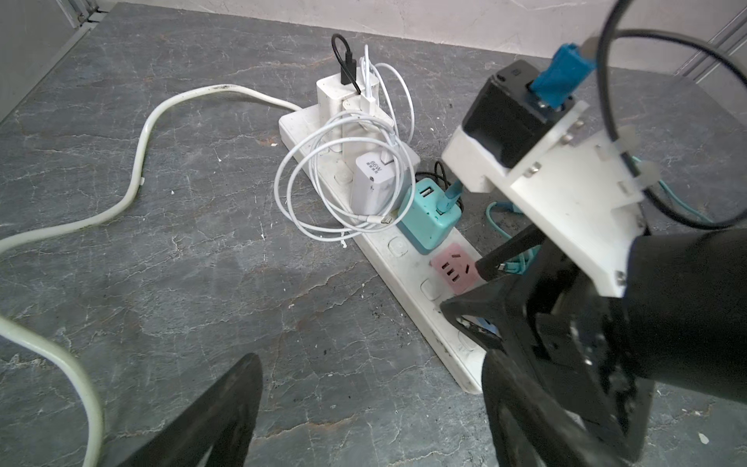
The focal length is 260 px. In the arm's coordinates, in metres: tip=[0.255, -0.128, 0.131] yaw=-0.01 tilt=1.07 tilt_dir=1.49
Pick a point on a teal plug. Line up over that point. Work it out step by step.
Teal plug: pixel (426, 226)
Where the gripper would land: (349, 393)
Offset right in the picture ≈ 0.050 m
Offset up in the picture ≈ 0.098 m
Picture right, in the arm's axes = (cos(yaw), sin(yaw)) = (cos(-0.01), sin(-0.01)) = (1.000, -0.010)
Picture up, in the arm's axes = (-sin(yaw), cos(yaw)) = (0.010, 1.000)
Move = offset right × picture right + offset up × picture up = 0.050 × (1.000, -0.010) + 0.098 × (0.010, 1.000) = (0.051, 0.098) m
Goal = tip + move = (0.255, -0.128) + (0.051, 0.098) = (0.306, -0.030) m
Length of the move = √(0.051² + 0.098²) = 0.110 m
Lined up already (within 0.02 m)? 0.110 ≥ 0.02, so no
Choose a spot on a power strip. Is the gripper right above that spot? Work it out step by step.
Power strip: pixel (405, 271)
Where the gripper would land: (349, 393)
Offset right in the picture ≈ 0.040 m
Offset up in the picture ≈ 0.078 m
Picture right, in the arm's axes = (cos(yaw), sin(yaw)) = (cos(-0.01), sin(-0.01)) = (1.000, -0.010)
Picture up, in the arm's axes = (-sin(yaw), cos(yaw)) = (0.010, 1.000)
Move = offset right × picture right + offset up × picture up = 0.040 × (1.000, -0.010) + 0.078 × (0.010, 1.000) = (0.041, 0.078) m
Goal = tip + move = (0.255, -0.128) + (0.041, 0.078) = (0.296, -0.050) m
Length of the move = √(0.041² + 0.078²) = 0.088 m
Lined up (within 0.02 m)? 0.088 ≥ 0.02, so no
